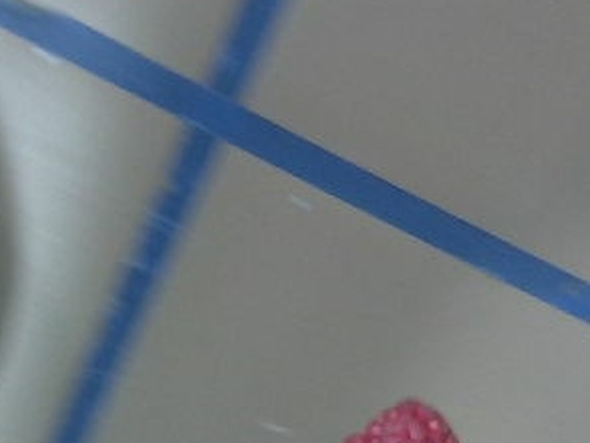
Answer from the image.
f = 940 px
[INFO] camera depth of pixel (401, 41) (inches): 8.8
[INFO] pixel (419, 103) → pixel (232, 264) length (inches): 2.5
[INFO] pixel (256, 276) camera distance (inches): 9.7
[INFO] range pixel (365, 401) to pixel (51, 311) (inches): 3.5
